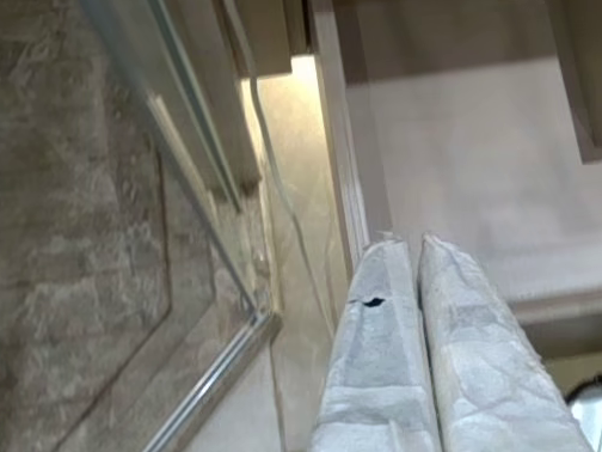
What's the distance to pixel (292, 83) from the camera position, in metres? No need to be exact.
The camera is 0.93 m from pixel (292, 83).

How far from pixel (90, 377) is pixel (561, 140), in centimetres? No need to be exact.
Around 51 cm, point to point.

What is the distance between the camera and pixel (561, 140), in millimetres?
I'd estimate 657 mm.

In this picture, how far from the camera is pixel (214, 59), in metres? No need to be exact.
Looks like 0.63 m.

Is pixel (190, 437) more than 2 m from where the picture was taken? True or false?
False

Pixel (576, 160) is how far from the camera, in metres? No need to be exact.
About 0.65 m.

